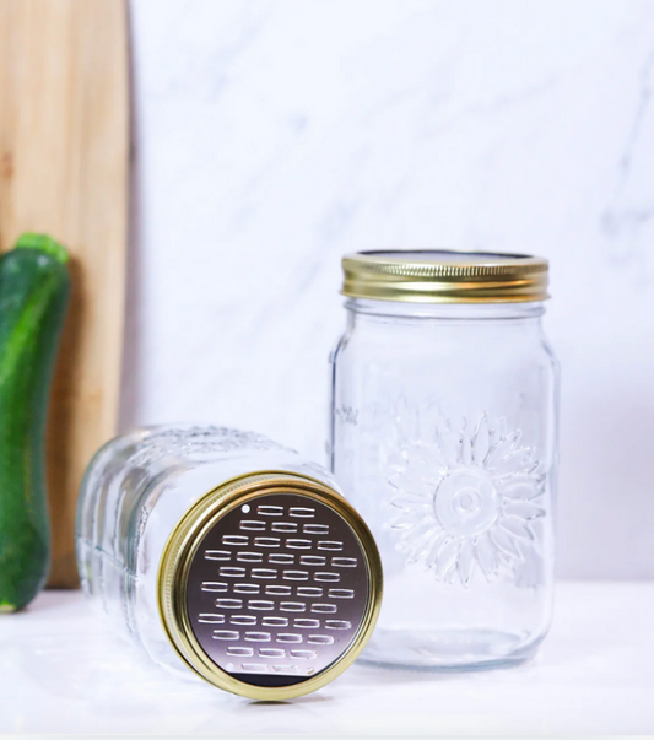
Relative to the camera, the gold jar lid at column 270, row 584 sits at a depth of 64.4 cm.
When the point at column 20, row 74 and the gold rim of lid at column 196, row 535 are compared by distance to the camera, the closer is the gold rim of lid at column 196, row 535.
In camera coordinates, the point at column 547, row 17 has a depth of 84.4 cm.
From the viewpoint of this photo, the point at column 514, row 608 is 73.1 cm away.
The distance from the camera to the point at column 226, row 277 is 85.5 cm.
A straight line from the point at column 547, row 17 to the point at column 514, row 608 would be 31.2 cm long.
